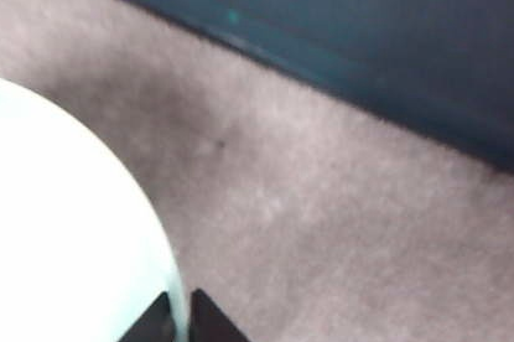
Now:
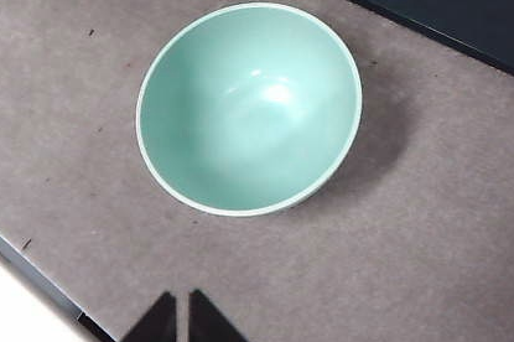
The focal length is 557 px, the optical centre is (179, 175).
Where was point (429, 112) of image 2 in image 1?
[329, 238]
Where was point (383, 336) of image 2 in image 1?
out of view
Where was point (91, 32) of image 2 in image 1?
out of view
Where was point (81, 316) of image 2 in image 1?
out of view
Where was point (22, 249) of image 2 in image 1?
out of view
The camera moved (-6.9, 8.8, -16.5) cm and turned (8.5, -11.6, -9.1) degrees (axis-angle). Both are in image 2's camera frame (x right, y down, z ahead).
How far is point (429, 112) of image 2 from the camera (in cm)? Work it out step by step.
Match in image 1: (329, 238)
Lens distortion: small
With the camera's turn undone = (329, 238) rotated by (-8.5, 11.6, 9.1) degrees = (445, 368)
Disparity in y = 368 − 112 = 256 px
Pixels from centre = 368 − 175 = 193 px
Depth = (focal length × move down − pixels from centre × move ahead) ÷ disparity = (557 × 8.8 − 193 × (-16.5)) ÷ 256 = (4901.6 − (-3184.5)) ÷ 256 = 8086.1 ÷ 256 = 31.6 cm
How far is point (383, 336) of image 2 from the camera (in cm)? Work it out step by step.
Match in image 1: out of view, so can't triangulate
Depth by eye ≈ 29.1 cm
